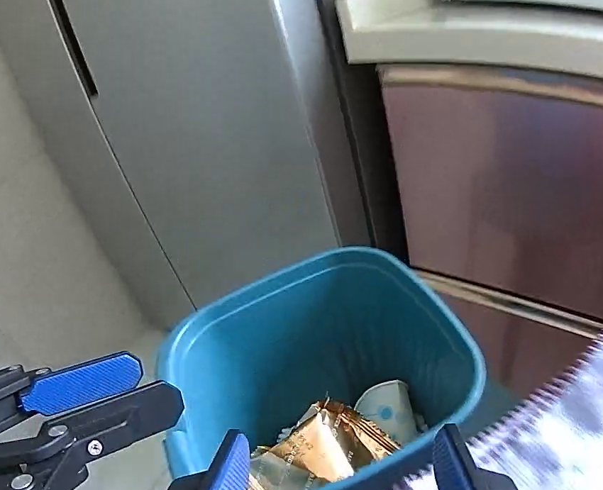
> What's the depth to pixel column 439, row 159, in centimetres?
roughly 51.8 cm
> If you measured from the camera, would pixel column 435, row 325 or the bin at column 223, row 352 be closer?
pixel column 435, row 325
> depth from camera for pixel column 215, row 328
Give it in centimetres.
roughly 34.2 cm
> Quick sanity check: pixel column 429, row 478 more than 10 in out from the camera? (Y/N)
N
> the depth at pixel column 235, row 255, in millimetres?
roughly 779 mm
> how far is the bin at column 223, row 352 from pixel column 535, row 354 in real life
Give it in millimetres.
roughly 490 mm
